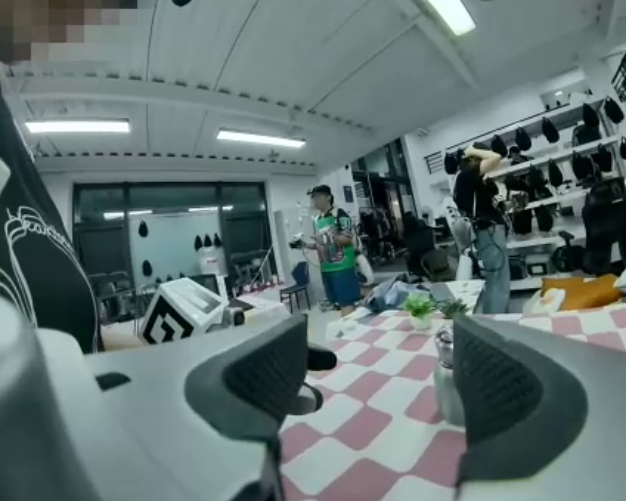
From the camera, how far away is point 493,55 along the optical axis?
137.3 cm

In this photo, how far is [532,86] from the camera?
358.2 cm

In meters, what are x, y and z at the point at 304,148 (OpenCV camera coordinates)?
(-0.213, -1.863, 3.914)

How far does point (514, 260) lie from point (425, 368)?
7.802 ft

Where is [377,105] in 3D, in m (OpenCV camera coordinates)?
(0.826, -2.044, 2.637)

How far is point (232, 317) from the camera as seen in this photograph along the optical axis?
0.846ft

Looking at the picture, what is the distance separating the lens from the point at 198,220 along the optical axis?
406.9 cm

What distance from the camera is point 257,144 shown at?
352.4cm

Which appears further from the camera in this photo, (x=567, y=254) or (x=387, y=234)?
(x=387, y=234)

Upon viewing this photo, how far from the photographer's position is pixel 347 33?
1.391 meters

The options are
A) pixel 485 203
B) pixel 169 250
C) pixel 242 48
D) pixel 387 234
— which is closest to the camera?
pixel 485 203

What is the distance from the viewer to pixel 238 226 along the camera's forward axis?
4.429 metres

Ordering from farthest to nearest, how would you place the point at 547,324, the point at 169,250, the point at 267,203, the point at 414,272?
1. the point at 267,203
2. the point at 169,250
3. the point at 414,272
4. the point at 547,324

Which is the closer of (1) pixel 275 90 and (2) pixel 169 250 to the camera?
(1) pixel 275 90

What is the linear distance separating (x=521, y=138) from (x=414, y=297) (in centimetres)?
220.4

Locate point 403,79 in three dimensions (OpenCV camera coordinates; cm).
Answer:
(99.5, -205.5, 202.2)

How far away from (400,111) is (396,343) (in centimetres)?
345.7

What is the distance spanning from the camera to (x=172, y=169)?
3.574 metres

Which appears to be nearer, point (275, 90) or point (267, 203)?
point (275, 90)

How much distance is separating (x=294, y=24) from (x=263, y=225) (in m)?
3.701

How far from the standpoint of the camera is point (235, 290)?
13.797 feet

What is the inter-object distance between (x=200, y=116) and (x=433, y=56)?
9.453ft

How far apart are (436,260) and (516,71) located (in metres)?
2.816
